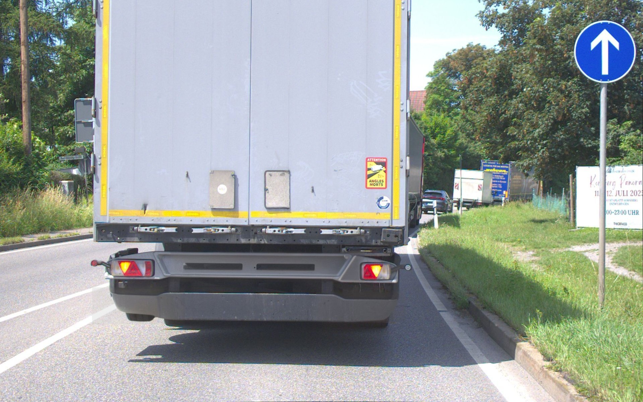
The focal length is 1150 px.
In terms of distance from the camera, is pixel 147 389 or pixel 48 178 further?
pixel 48 178

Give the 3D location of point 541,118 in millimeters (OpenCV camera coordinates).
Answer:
(6944, -2437, 35855)

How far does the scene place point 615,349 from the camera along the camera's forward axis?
28.9 feet

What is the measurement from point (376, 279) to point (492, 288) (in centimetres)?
510

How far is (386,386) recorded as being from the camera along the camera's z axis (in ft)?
29.2

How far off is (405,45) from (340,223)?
1.49m

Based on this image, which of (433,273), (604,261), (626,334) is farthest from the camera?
(604,261)

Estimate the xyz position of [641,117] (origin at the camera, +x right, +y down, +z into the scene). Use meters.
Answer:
(10.31, -2.51, 36.69)

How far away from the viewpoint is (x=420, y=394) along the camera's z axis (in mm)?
8344

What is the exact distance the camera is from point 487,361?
991cm

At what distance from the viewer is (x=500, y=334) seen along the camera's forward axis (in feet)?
36.8

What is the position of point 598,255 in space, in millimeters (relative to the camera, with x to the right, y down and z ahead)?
(6205, 1298, 25530)

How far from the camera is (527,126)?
37.8 metres

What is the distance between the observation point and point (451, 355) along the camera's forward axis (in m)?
10.2

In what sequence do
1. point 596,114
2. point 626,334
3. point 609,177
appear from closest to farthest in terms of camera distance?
point 626,334
point 609,177
point 596,114

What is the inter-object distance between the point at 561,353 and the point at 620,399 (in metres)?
1.98

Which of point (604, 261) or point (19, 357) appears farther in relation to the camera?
point (604, 261)

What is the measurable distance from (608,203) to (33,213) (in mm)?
15992

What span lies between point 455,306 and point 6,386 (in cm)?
721

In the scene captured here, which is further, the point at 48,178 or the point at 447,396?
the point at 48,178

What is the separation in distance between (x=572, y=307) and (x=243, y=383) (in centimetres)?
430

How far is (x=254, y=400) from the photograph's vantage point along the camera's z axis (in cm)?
826

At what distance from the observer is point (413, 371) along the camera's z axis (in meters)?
9.27
